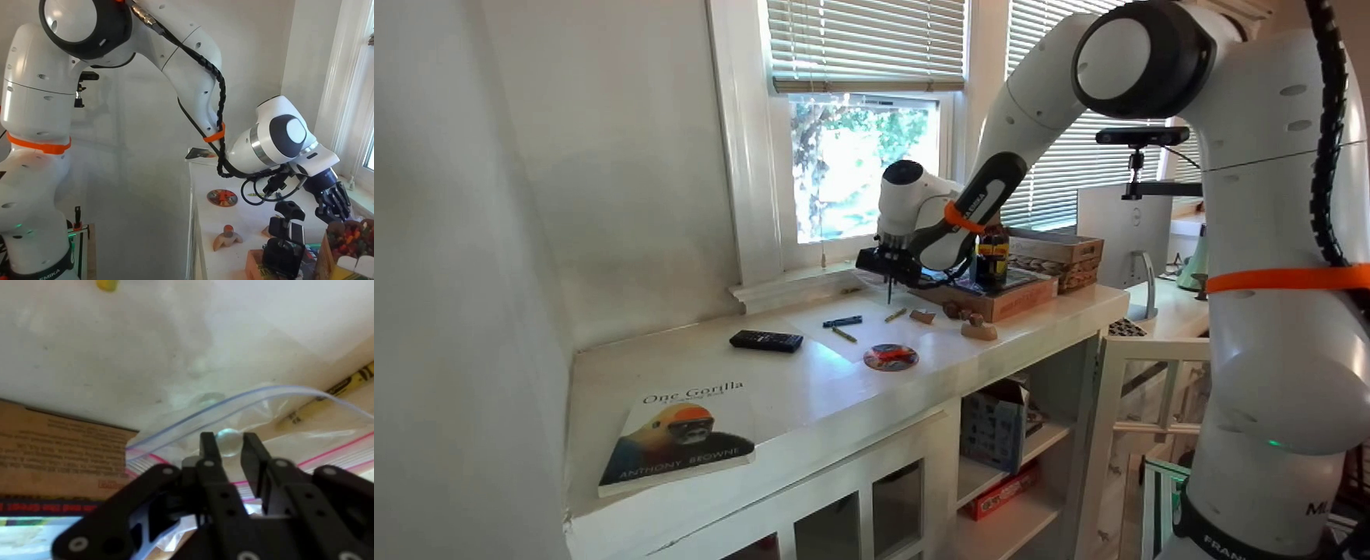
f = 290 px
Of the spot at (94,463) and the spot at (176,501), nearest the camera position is the spot at (176,501).
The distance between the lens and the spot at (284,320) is 15.5 centimetres.
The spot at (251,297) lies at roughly 13.7 centimetres from the camera.
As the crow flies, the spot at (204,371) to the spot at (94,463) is 8.5 centimetres.
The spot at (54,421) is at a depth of 15.9 centimetres.
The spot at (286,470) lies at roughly 12.3 centimetres from the camera.
